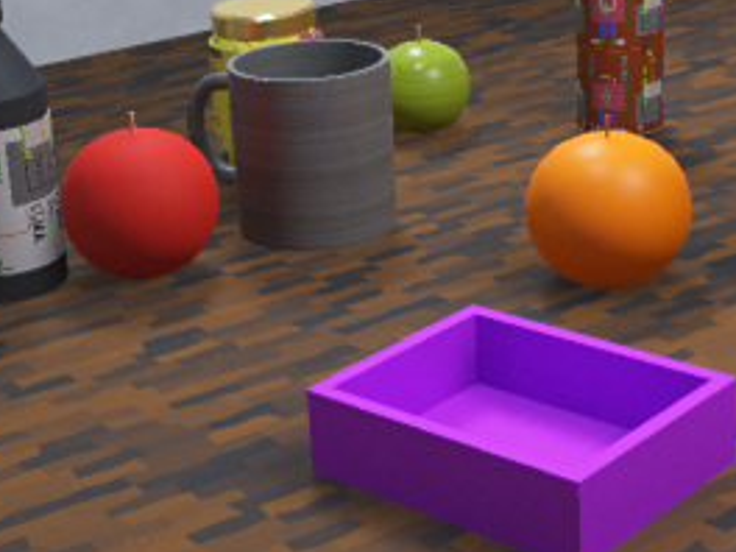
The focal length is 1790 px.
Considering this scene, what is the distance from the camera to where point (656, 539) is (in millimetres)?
656

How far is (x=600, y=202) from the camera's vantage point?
840mm

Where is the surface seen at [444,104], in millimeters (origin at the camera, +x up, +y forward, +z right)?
(107, 1112, 48)

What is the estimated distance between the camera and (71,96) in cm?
127.2

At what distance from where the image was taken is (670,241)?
0.853 metres

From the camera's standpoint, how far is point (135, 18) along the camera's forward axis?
1397 mm

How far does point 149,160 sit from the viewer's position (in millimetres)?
890

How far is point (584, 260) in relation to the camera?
0.852 meters

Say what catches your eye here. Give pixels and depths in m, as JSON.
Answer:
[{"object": "mug", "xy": [308, 143], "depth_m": 0.928}, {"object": "can", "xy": [620, 20], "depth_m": 1.070}, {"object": "tray", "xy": [528, 411], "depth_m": 0.752}]

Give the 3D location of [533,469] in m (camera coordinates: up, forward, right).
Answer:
(-0.068, 0.636, 0.058)

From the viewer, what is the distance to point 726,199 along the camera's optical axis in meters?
0.993
